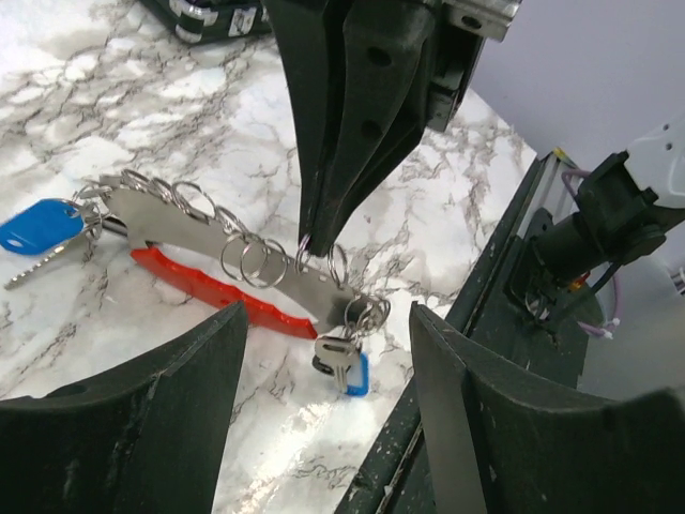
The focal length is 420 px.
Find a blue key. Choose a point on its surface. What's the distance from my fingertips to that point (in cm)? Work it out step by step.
Where the fingertips would meet: at (327, 315), depth ≈ 14.9 cm
Blue key: at (50, 222), depth ≈ 21.2 cm
Ahead = object depth − fingertip depth = 21.2 − 14.9 = 6.3 cm
Right of the fingertips ≈ -14.4 cm
Down from the fingertips ≈ -3.9 cm
Total distance = √(ahead² + right² + down²) = √(6.3² + (-14.4)² + (-3.9)²) = 16.2 cm
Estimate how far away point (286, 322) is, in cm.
25.8
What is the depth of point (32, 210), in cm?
20.6
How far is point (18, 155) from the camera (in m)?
0.244
